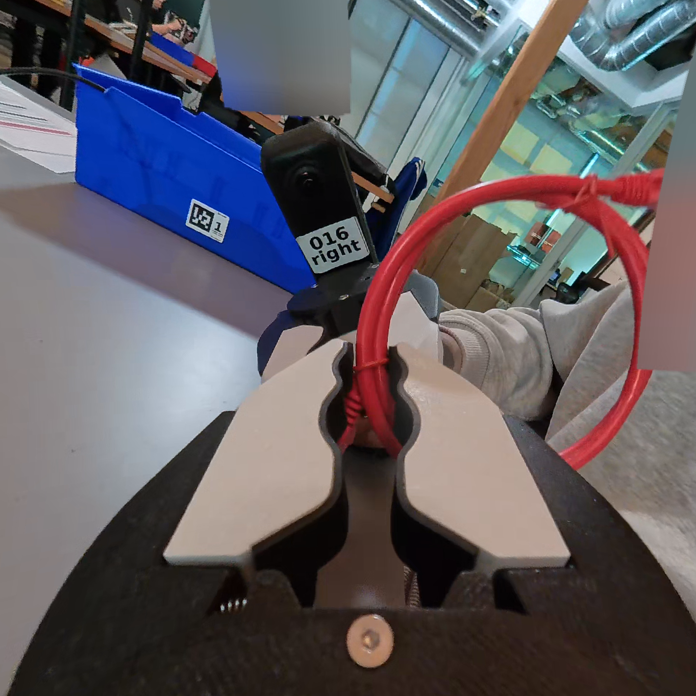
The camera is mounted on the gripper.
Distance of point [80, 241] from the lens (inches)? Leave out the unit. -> 13.5
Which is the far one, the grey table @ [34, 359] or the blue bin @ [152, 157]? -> blue bin
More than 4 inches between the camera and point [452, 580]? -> No.
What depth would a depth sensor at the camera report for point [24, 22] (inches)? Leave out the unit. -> 92.8
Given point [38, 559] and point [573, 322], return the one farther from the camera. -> point [573, 322]
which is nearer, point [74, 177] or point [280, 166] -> point [280, 166]
